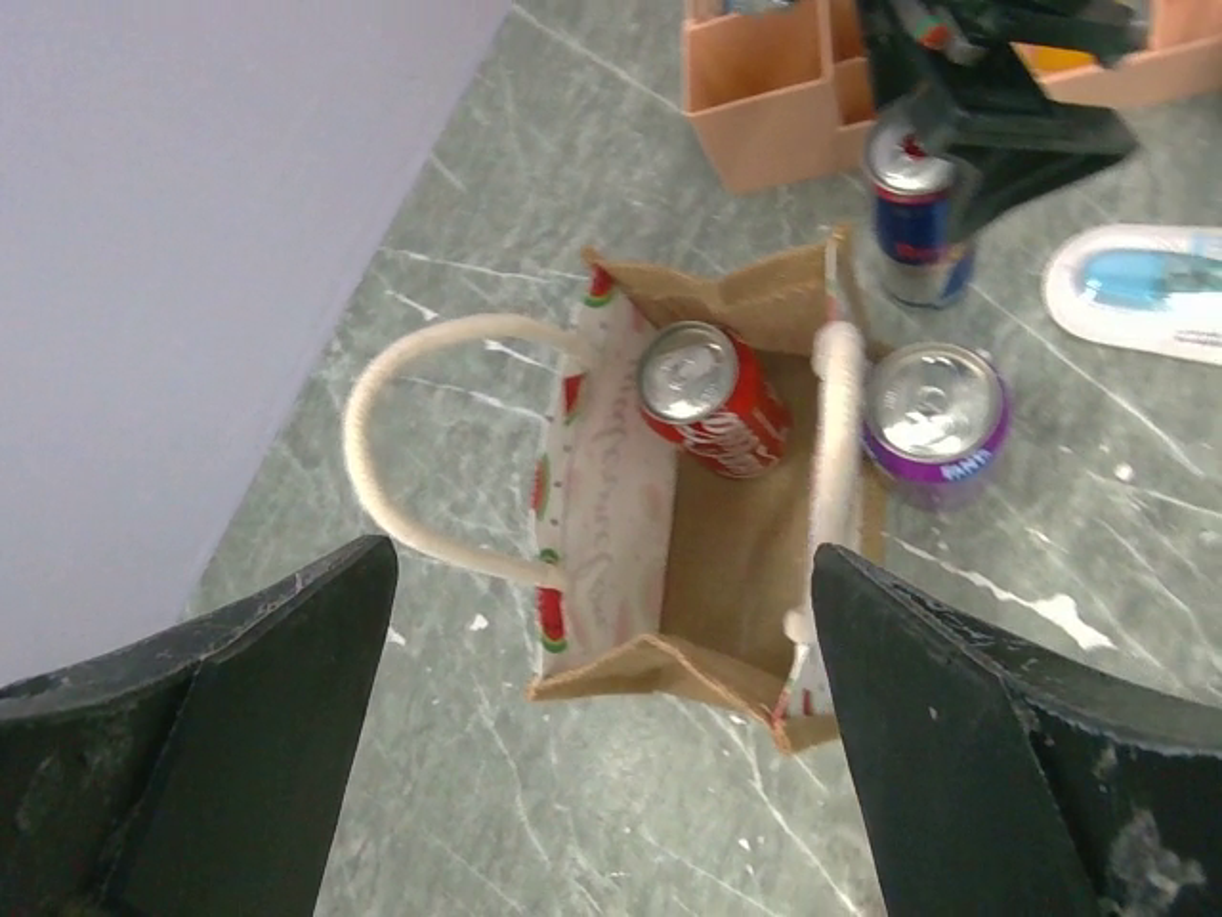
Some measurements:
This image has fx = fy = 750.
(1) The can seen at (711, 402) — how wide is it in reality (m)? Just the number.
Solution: 0.059
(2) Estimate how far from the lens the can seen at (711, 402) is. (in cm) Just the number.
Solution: 36.4
